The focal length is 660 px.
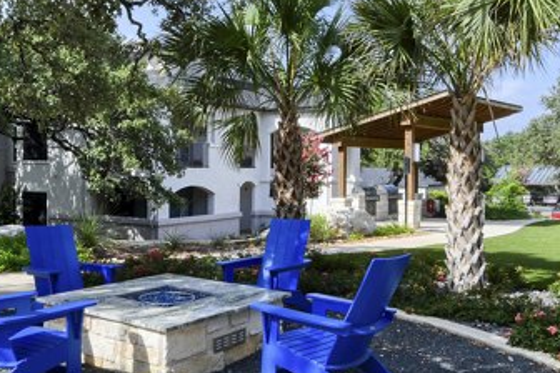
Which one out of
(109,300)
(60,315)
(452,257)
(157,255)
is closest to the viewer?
(60,315)

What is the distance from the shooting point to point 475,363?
5.52m

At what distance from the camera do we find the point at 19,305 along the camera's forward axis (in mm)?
5244

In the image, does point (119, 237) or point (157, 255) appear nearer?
point (157, 255)

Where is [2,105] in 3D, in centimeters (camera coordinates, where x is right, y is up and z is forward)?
(-764, 222, 1819)

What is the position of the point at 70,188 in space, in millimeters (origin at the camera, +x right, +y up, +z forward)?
(-7058, -90, 22220)

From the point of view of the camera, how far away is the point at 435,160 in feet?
147

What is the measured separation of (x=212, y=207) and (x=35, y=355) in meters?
19.7

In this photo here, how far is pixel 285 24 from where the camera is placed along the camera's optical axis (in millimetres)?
9321

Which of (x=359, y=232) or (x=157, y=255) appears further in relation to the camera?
(x=359, y=232)

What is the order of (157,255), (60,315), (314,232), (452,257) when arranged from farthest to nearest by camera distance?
(314,232) → (157,255) → (452,257) → (60,315)

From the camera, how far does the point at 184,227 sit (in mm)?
22292

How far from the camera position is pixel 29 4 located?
10725 mm

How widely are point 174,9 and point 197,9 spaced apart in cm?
40

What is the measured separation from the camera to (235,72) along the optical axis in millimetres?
9708

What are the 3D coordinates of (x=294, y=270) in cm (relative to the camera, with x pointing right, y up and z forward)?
(16, -94, 736)

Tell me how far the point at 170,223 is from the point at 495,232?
10639 mm

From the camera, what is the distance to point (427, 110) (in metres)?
22.5

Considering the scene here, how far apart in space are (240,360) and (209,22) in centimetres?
583

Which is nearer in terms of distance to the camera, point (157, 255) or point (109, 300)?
point (109, 300)

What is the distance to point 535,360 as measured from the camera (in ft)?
18.2

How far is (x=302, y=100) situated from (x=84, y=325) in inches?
214

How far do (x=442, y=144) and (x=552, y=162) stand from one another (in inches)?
273
